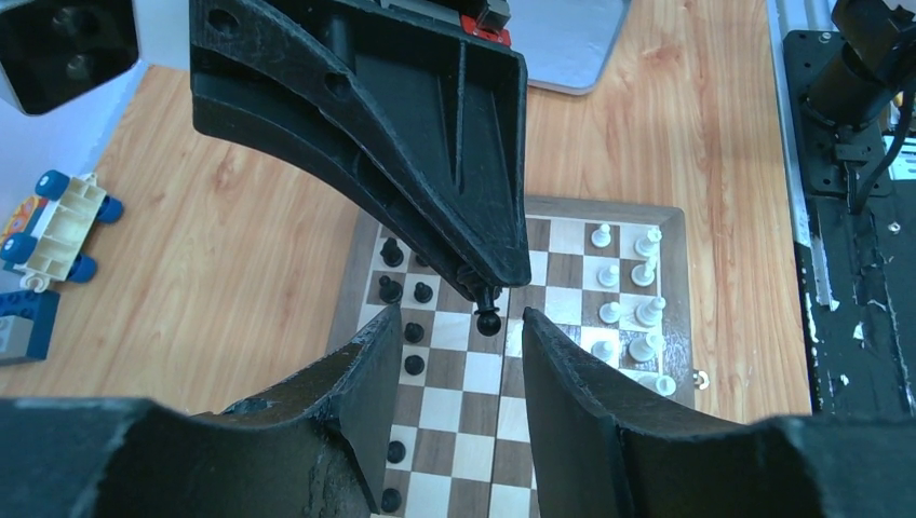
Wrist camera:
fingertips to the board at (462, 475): 23 cm
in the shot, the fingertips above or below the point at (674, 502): above
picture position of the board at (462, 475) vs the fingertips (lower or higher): lower
